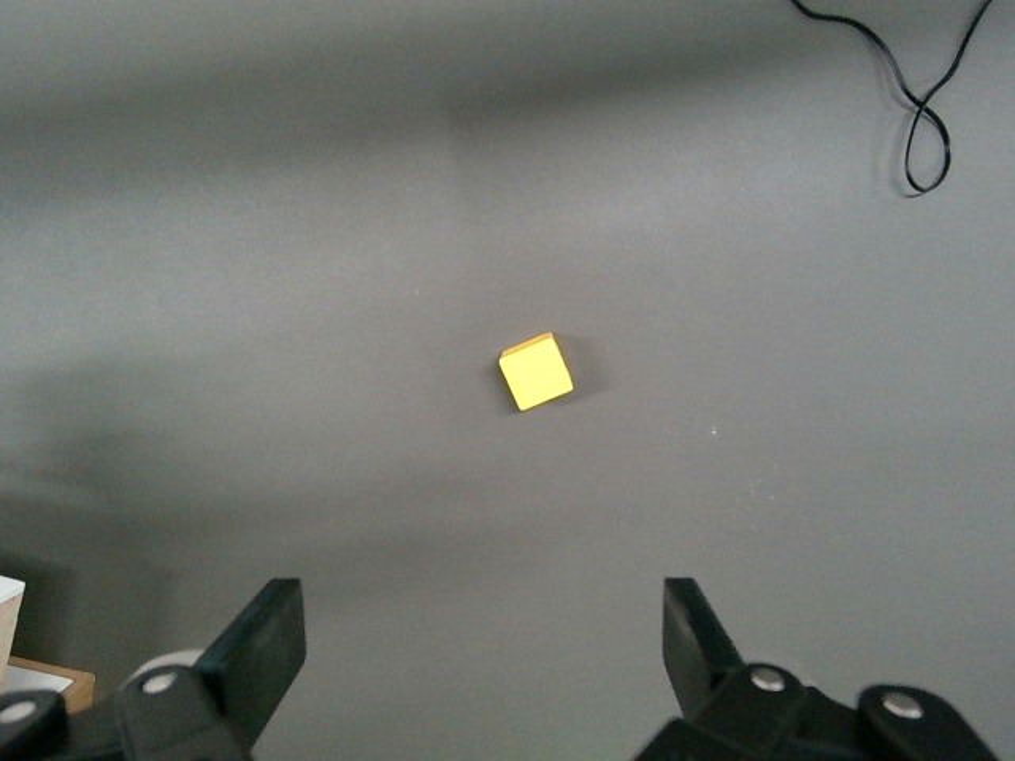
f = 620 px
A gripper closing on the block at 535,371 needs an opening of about 56 mm.
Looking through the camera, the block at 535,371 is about 532 mm away.
